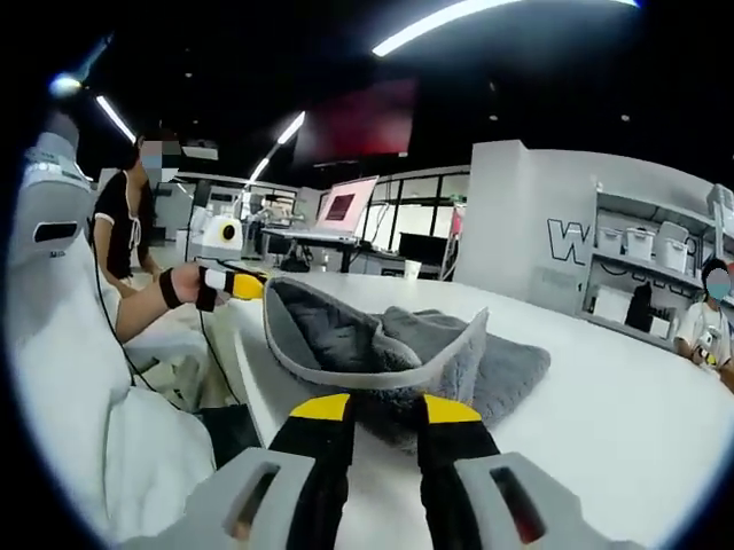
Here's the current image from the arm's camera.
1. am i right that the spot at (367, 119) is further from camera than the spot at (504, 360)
Yes.
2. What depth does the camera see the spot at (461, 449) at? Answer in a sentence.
The picture puts the spot at (461, 449) at a depth of 2.5 inches.
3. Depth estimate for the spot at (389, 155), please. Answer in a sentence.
The camera is separated from the spot at (389, 155) by 27.7 inches.
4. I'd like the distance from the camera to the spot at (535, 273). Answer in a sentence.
Relative to the camera, the spot at (535, 273) sits at a depth of 92.5 inches.
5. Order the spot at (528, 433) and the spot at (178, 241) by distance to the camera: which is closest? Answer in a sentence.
Of the two, the spot at (528, 433) and the spot at (178, 241), the one nearest the camera is the spot at (528, 433).
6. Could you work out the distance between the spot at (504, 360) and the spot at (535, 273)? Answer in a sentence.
The straight-line distance between the spot at (504, 360) and the spot at (535, 273) is 103.7 inches.
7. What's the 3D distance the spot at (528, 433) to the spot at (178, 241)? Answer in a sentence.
A string stretched from the spot at (528, 433) to the spot at (178, 241) would measure 165.2 inches.
